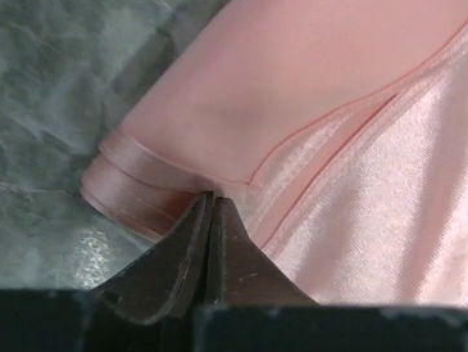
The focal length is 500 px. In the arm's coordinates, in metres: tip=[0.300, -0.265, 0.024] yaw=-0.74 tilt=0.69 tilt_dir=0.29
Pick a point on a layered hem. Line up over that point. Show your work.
Layered hem: pixel (141, 190)
Where the gripper would land: (203, 194)
Gap right in the picture ≈ -0.020 m
Gap up in the picture ≈ 0.004 m
Picture right, in the arm's axes = (cos(yaw), sin(yaw)) = (cos(-0.74), sin(-0.74)) = (0.738, -0.674)
Picture up, in the arm's axes = (-sin(yaw), cos(yaw)) = (0.674, 0.738)
Move = gap right × picture right + gap up × picture up = -0.020 × (0.738, -0.674) + 0.004 × (0.674, 0.738) = (-0.012, 0.016) m
New position = tip + move = (0.300, -0.265) + (-0.012, 0.016) = (0.288, -0.249) m
Length of the move = √((-0.012)² + 0.016²) = 0.02000 m
Lined up already (within 0.02 m)? 0.02000 ≥ 0.02, so no
